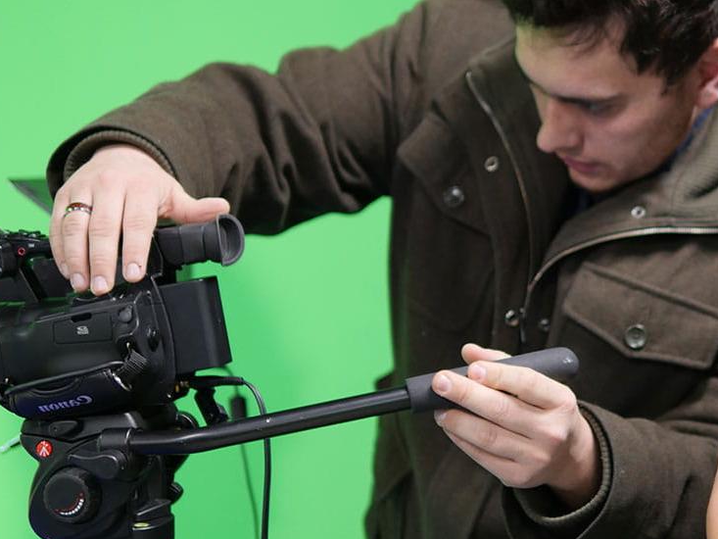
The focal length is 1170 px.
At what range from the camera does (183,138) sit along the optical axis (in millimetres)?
1286

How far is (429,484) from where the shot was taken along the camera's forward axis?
1.51m

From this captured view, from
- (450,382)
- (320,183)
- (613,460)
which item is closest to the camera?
(450,382)

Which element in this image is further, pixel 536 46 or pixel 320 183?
pixel 320 183

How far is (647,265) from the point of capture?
136 centimetres

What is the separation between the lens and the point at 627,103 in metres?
1.31

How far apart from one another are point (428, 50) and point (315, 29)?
51 centimetres

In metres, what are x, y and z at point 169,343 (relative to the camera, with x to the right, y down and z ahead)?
(-0.16, 0.06, 1.01)

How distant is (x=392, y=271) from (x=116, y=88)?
60 cm

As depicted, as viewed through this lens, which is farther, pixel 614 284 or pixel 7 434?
pixel 7 434

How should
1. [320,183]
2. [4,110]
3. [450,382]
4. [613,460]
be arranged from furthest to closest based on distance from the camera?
1. [4,110]
2. [320,183]
3. [613,460]
4. [450,382]

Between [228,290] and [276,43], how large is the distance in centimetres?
43

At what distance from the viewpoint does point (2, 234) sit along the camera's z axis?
1.02 m

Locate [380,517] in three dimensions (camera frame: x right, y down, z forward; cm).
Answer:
(3, 35, 166)

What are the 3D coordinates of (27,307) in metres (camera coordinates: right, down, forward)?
(-0.28, 0.03, 1.02)

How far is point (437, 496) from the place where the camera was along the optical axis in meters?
1.47

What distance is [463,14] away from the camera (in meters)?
1.59

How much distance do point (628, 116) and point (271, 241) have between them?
2.80ft

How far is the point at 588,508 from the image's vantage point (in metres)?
1.15

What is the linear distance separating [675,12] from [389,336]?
102 centimetres

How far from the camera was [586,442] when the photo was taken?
3.72 ft

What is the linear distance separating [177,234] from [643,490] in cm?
53

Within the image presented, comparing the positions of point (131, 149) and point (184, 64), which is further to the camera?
point (184, 64)
